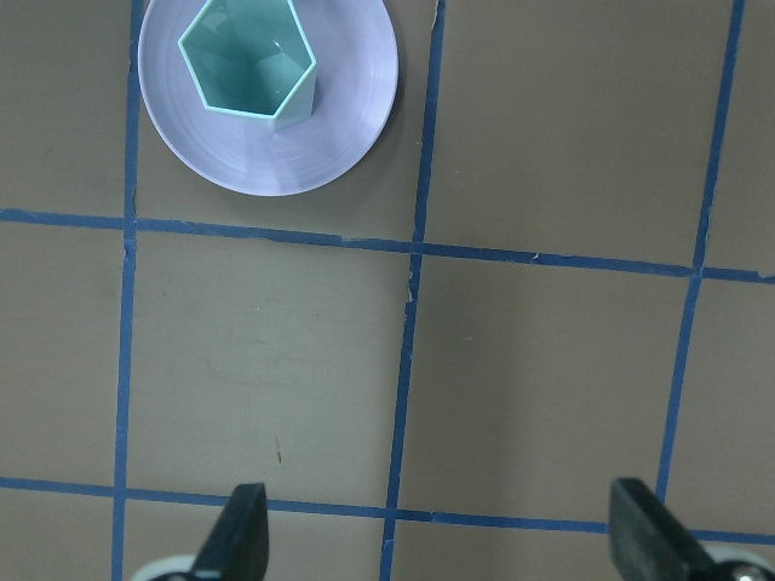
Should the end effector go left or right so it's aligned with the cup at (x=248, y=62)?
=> left
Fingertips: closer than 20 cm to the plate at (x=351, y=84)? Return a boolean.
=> false
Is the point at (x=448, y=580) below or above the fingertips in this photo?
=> below
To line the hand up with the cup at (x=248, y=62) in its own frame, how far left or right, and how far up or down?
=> left 5.0 in / up 8.1 in
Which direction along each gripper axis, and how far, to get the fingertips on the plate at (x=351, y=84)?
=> left 1.8 in / up 7.5 in / forward 12.5 in
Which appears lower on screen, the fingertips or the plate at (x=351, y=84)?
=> the fingertips
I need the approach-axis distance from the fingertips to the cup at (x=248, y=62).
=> about 12.0 in
